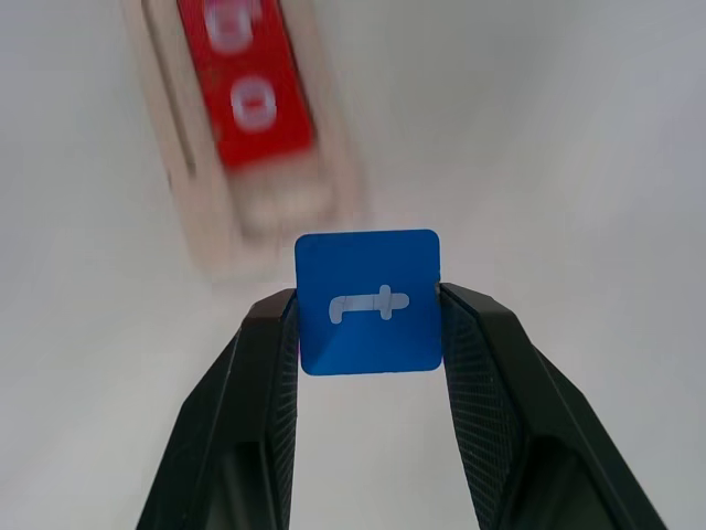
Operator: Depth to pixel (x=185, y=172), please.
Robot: Roughly 5.9 in.
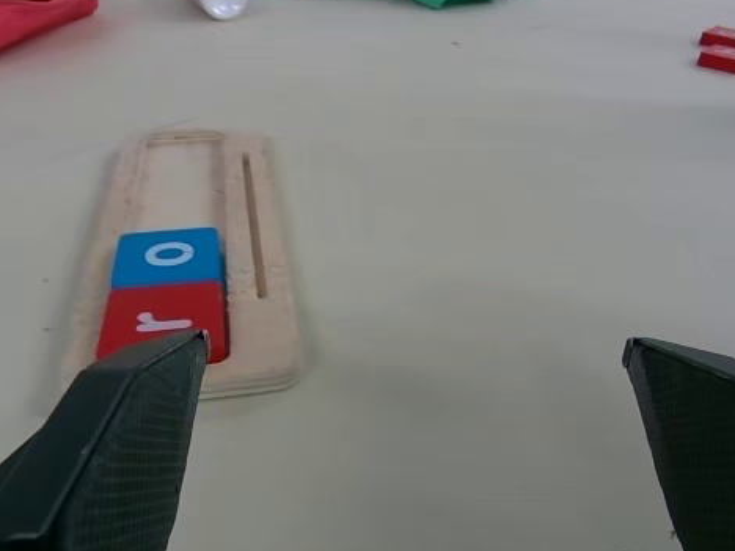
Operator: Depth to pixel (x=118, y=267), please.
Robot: Roughly 7.6 in.
